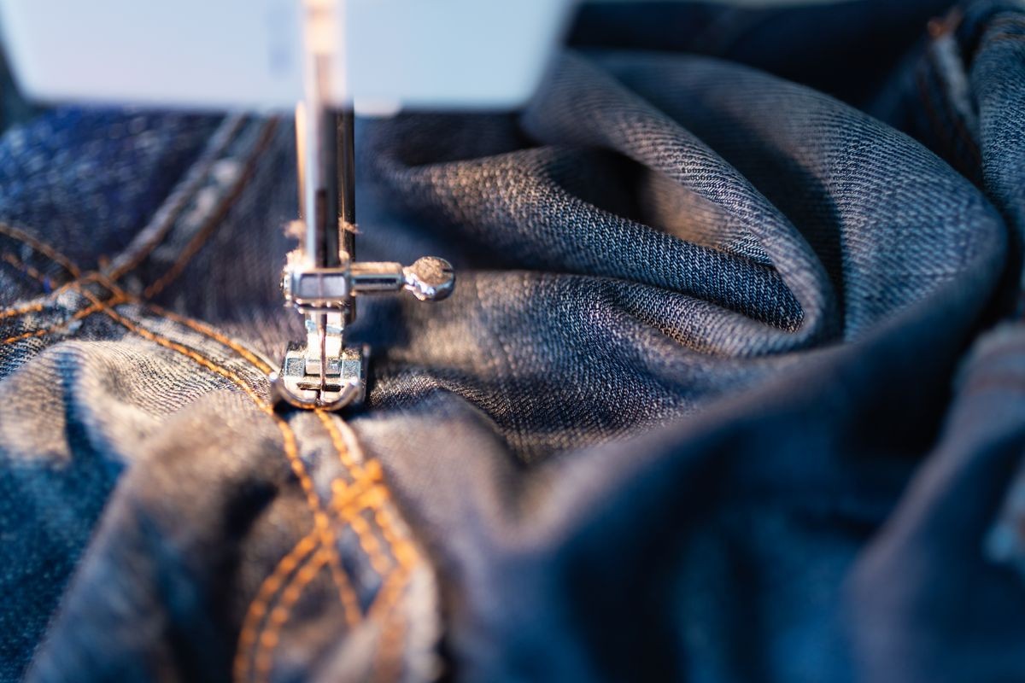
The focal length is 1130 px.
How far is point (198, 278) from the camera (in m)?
0.292
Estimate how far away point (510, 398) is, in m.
0.248
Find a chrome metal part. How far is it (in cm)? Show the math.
Location: (332, 261)
Endpoints: (323, 46), (335, 409)
Apparent size = sqrt((335 - 323)^2 + (409 - 46)^2) = 363 px
Actual size: about 7.2 cm
Distance from the camera = focal length * actual size / apparent size = 1130 * 7.2 / 363 = 22.4 cm
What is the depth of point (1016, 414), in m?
0.184
